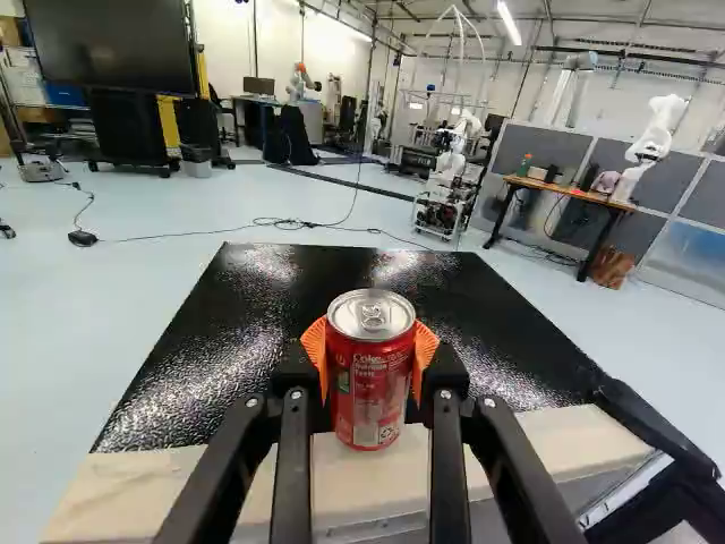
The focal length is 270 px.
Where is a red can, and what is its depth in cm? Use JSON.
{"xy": [370, 380], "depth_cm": 16.4}
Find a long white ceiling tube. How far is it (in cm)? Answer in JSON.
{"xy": [508, 23], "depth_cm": 535.1}
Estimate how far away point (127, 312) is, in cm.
131.9
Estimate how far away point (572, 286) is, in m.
2.438
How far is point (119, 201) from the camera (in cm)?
252.5
